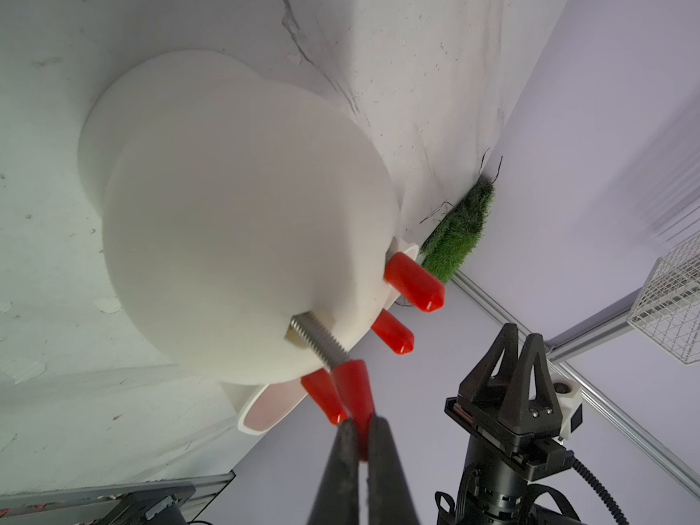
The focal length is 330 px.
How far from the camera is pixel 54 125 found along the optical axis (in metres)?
0.12

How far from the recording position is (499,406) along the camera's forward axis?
0.32 meters

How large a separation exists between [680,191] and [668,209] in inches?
1.24

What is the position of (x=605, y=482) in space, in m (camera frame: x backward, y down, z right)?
(-0.761, 0.482, 0.602)

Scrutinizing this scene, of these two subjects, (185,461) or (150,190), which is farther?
(185,461)

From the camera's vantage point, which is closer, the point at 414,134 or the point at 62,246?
the point at 62,246

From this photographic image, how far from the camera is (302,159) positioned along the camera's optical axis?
0.10 meters

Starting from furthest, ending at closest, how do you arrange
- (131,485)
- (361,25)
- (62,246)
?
1. (131,485)
2. (361,25)
3. (62,246)

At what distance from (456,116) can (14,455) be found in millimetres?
466

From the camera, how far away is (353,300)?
0.12 m

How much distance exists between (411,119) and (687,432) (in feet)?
2.97

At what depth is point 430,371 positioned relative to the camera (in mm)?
871

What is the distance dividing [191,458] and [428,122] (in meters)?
0.50

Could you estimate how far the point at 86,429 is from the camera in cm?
25.6

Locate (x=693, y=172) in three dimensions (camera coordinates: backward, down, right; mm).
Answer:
(-434, -118, 485)

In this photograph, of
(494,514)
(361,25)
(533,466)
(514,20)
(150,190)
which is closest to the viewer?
(150,190)

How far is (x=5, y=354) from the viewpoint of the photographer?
0.557ft

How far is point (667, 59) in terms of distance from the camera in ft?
1.27

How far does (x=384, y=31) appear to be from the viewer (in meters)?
0.21

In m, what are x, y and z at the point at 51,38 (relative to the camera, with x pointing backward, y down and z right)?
(-0.108, -0.067, -0.095)

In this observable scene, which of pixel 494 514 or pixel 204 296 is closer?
pixel 204 296

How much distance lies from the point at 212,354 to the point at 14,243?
0.334 ft

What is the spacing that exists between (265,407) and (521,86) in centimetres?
56.1
